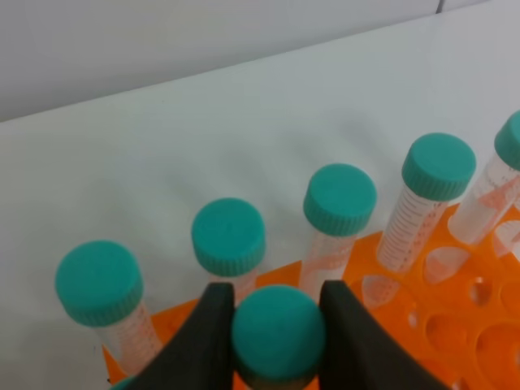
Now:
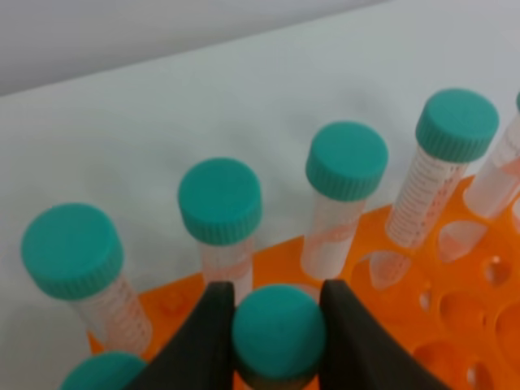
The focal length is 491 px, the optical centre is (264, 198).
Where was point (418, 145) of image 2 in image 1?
[404, 183]
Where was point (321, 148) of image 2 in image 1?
[317, 189]
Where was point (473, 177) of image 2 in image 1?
[457, 205]
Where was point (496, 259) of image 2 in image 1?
[480, 280]
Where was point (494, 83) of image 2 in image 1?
[480, 110]
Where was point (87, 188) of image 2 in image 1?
[96, 210]
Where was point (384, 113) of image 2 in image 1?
[377, 138]
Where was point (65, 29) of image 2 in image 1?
[75, 58]
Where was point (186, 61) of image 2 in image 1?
[189, 87]
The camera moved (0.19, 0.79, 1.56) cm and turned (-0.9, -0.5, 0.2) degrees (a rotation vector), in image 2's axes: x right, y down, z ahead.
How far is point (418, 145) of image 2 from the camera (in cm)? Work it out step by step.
In image 1: (404, 183)
Lens distortion: small
With the camera's turn undone = (404, 183) rotated by (0.9, 0.5, -0.2) degrees = (409, 175)
Disparity in y = 175 - 145 = 30 px
Pixels from centre = 175 - 198 = -23 px
Depth = (focal length * move down - pixels from centre * move ahead) / disparity = (491 * 0.79 - (-23) * 1.56) / 30 = (387.89 - (-35.88)) / 30 = 423.77 / 30 = 14.1 cm
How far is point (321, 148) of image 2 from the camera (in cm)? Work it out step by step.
In image 1: (317, 189)
Lens distortion: small
With the camera's turn undone = (317, 189) rotated by (0.9, 0.5, -0.2) degrees = (321, 181)
Disparity in y = 181 - 148 = 33 px
Pixels from centre = 181 - 198 = -17 px
Depth = (focal length * move down - pixels from centre * move ahead) / disparity = (491 * 0.79 - (-17) * 1.56) / 33 = (387.89 - (-26.52)) / 33 = 414.41 / 33 = 12.6 cm
